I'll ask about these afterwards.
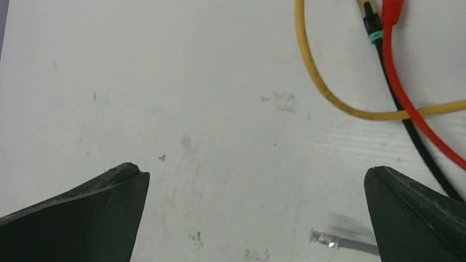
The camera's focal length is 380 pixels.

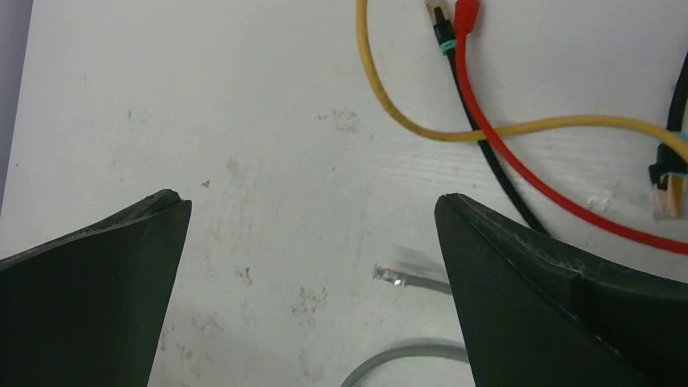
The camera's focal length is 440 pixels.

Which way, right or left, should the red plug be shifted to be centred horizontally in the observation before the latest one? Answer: Left
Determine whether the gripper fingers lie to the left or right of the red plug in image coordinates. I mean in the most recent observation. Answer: Left
